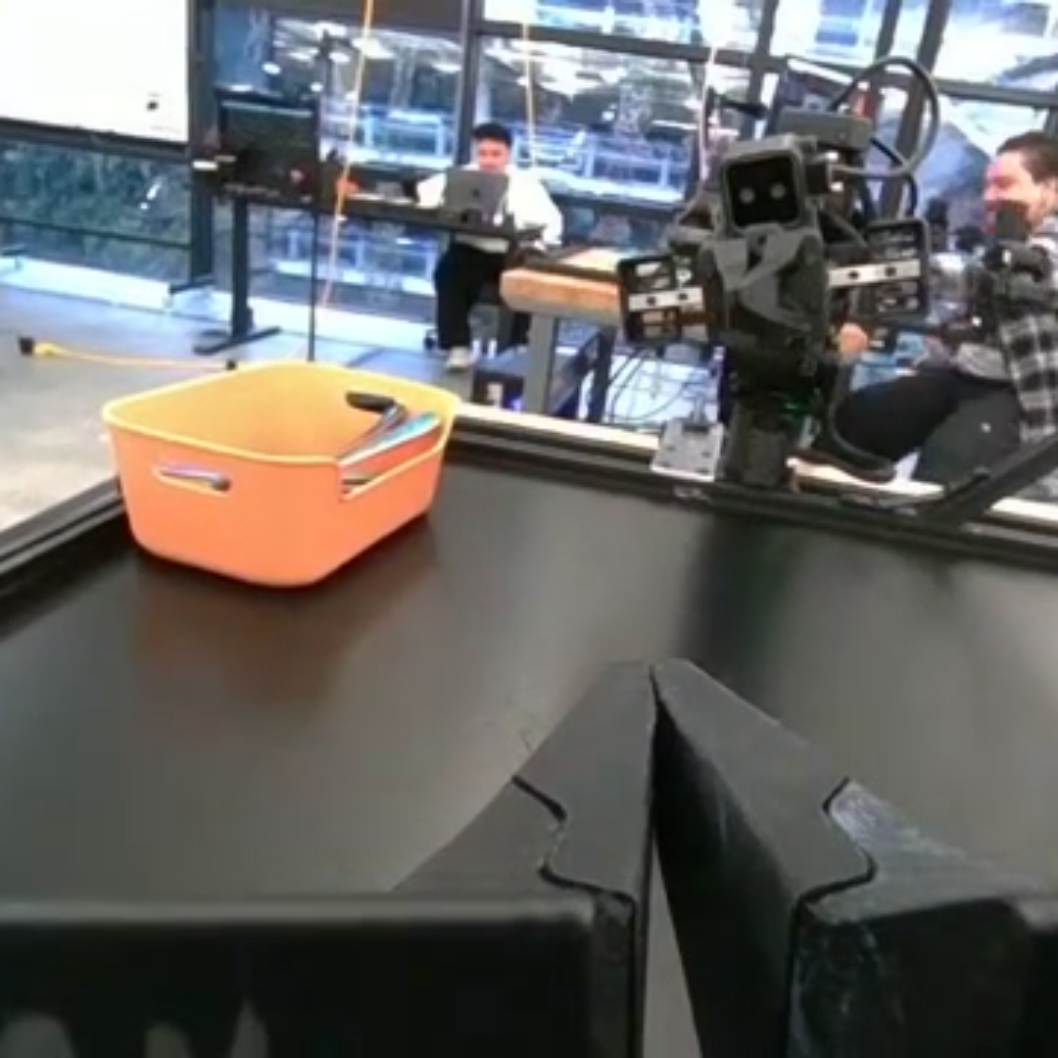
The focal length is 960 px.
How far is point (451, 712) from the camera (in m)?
0.424
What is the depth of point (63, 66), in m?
4.249
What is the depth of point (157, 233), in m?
4.436
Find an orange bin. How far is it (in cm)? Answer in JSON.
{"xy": [245, 509], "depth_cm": 48.4}
